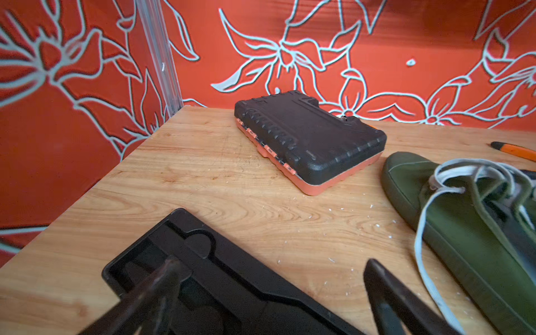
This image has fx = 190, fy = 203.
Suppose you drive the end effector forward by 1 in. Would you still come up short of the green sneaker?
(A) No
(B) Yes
(B)
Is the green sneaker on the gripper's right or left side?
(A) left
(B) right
(B)
